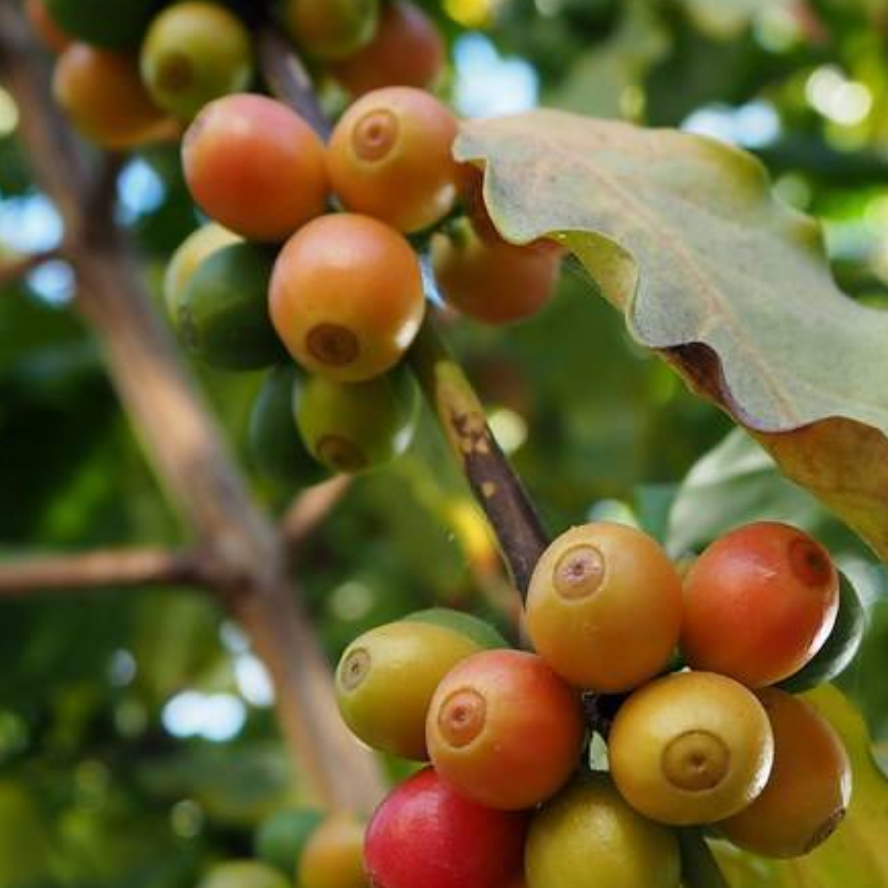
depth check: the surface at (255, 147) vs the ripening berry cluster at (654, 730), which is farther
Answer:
the surface at (255, 147)
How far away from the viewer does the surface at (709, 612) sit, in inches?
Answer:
about 8.6 inches
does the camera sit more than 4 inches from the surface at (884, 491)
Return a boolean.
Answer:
true
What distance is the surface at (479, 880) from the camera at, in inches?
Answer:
about 8.9 inches
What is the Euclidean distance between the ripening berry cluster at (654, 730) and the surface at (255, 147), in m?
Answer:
about 0.075 metres
